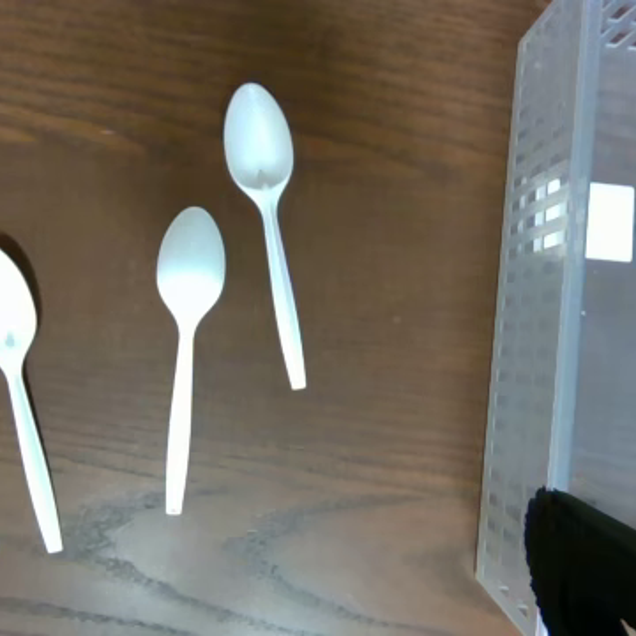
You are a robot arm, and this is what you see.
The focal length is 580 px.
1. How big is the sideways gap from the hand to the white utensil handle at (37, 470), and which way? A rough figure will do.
Left by 5 inches
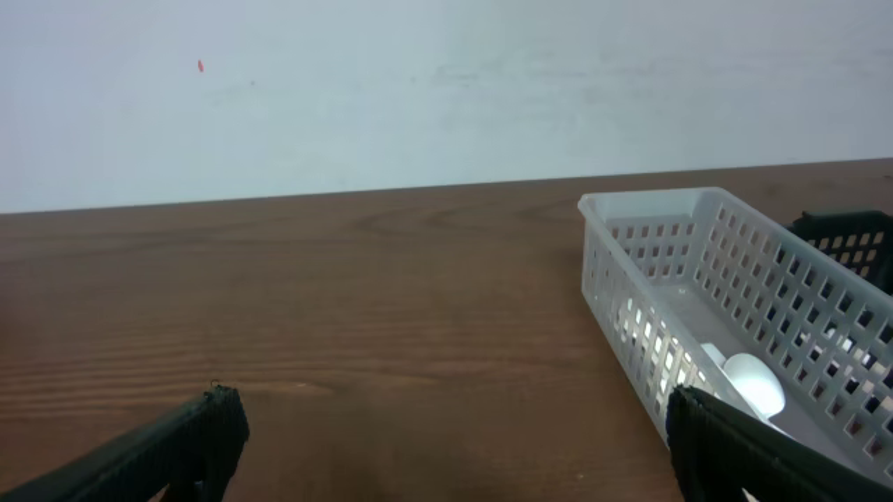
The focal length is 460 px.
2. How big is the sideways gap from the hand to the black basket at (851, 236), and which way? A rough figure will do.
Right by 13 inches
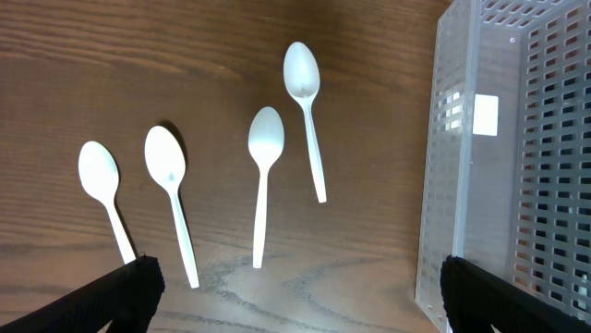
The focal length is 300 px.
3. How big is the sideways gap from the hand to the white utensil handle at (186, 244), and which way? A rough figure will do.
Left by 5 inches
